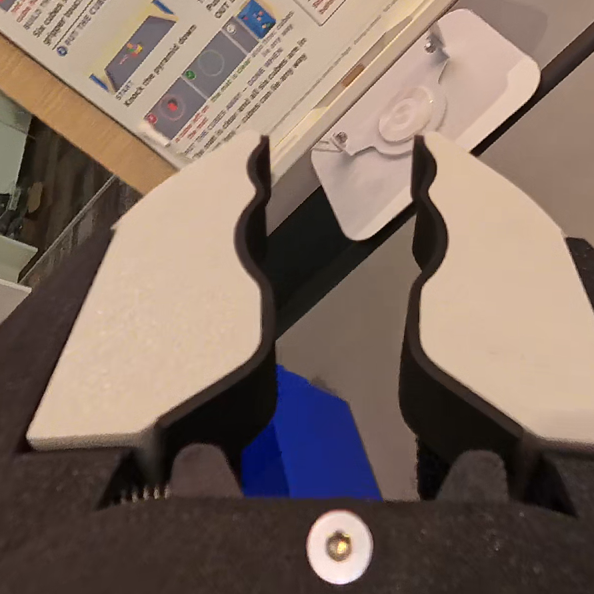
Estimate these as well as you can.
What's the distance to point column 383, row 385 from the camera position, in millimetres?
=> Approximately 428 millimetres.
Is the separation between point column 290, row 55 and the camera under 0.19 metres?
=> No.
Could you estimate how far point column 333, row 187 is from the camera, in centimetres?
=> About 53.2 centimetres.
